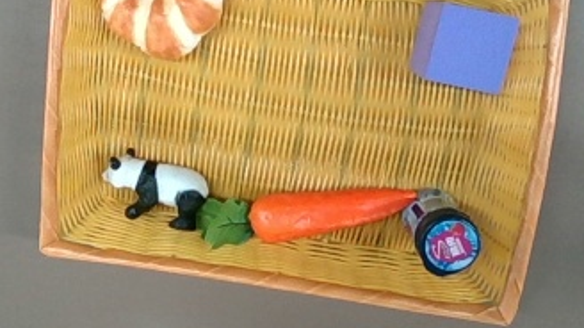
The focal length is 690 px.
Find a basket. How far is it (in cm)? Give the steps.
Position in the image: (300, 97)
Edge pixels: (49, 76), (549, 150)
Apparent size = sqrt((549 - 49)**2 + (150 - 76)**2) = 505 px
Physical size ~ 39.5 cm
Distance from the camera = focal length * physical size / apparent size = 690 * 39.5 / 505 = 54.0 cm
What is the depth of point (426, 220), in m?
0.534
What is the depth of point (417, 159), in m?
0.599
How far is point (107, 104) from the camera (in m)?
0.600
